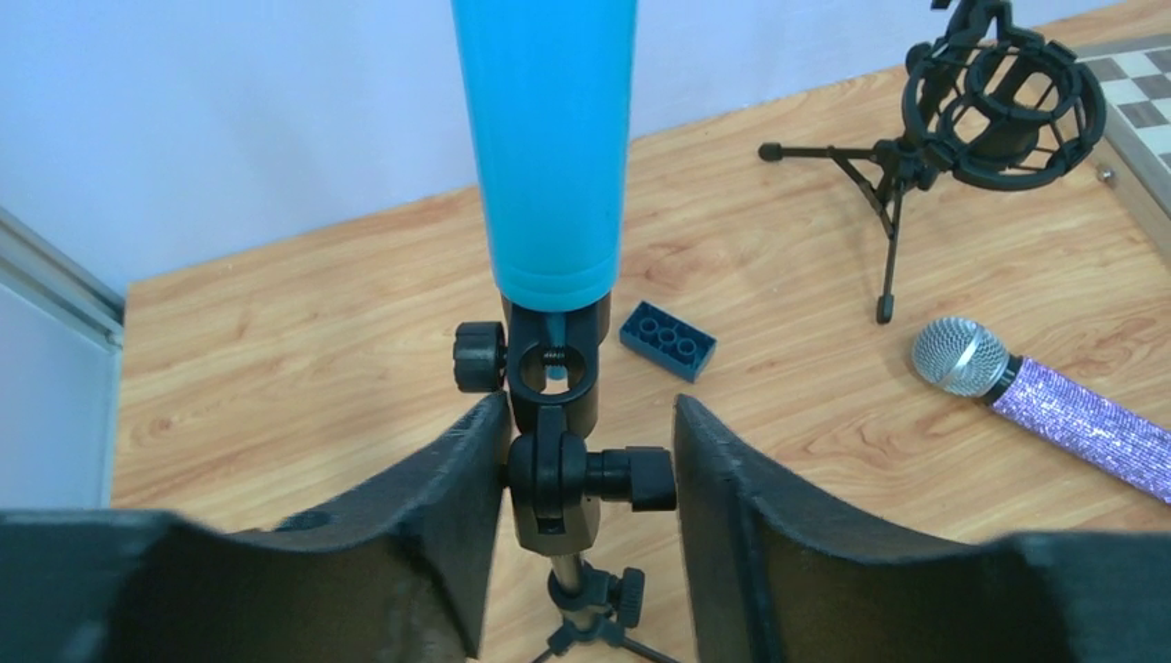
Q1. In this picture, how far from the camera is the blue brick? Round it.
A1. The blue brick is at a depth of 17 inches.

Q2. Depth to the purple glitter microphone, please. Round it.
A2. The camera depth at the purple glitter microphone is 15 inches.

